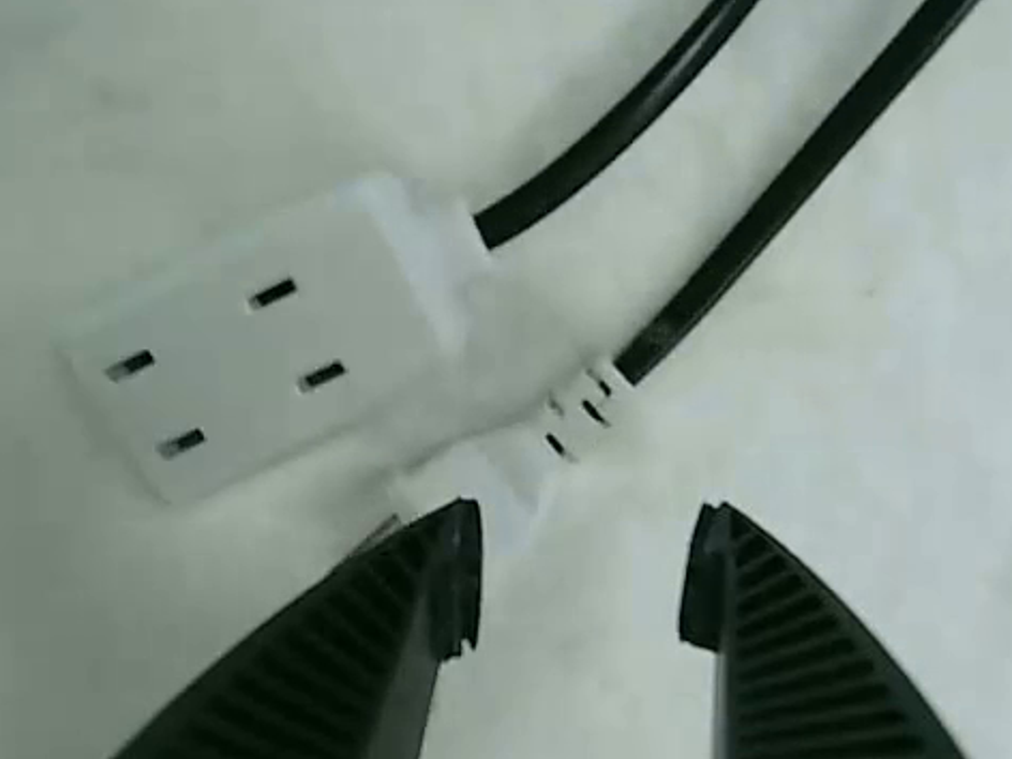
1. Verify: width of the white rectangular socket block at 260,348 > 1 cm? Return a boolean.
true
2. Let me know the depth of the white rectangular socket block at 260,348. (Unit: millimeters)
148 mm
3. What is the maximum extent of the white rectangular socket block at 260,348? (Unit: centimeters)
6.6 cm
